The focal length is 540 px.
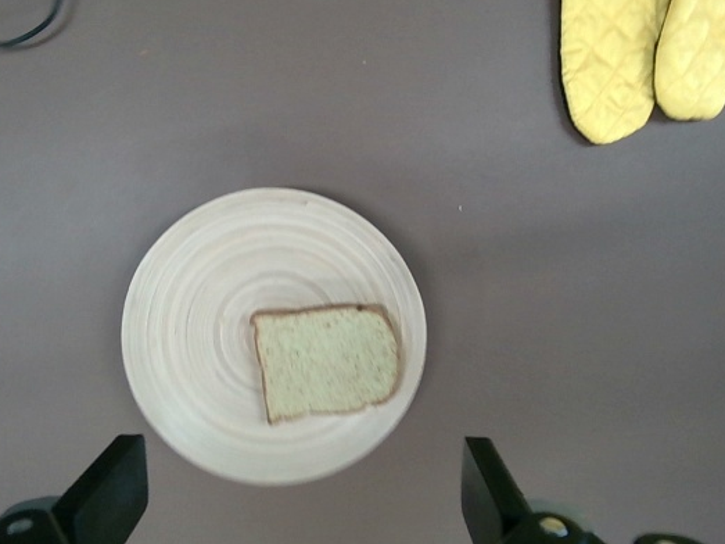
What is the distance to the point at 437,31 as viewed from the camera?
55.0 cm

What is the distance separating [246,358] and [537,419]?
337 millimetres

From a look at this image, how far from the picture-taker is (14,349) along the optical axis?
543mm

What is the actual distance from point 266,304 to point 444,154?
0.24 m

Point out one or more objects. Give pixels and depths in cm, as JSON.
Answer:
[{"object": "plate", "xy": [194, 330], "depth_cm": 55.3}, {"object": "toast", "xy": [329, 361], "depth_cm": 55.0}]

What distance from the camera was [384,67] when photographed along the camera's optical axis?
549mm

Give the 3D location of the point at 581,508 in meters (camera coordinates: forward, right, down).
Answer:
(0.645, 0.258, 0.279)

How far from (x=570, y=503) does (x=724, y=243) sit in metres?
0.35

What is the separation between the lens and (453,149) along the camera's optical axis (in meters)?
0.57

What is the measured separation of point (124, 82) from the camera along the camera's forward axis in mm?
520

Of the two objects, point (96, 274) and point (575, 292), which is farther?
point (575, 292)

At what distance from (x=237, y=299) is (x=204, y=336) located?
53mm

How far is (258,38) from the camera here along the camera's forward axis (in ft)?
1.74

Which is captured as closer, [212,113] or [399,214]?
[212,113]

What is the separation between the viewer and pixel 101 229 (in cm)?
53.9

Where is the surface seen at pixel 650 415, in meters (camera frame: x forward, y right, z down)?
(0.639, 0.335, 0.167)

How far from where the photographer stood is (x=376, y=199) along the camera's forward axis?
570 millimetres
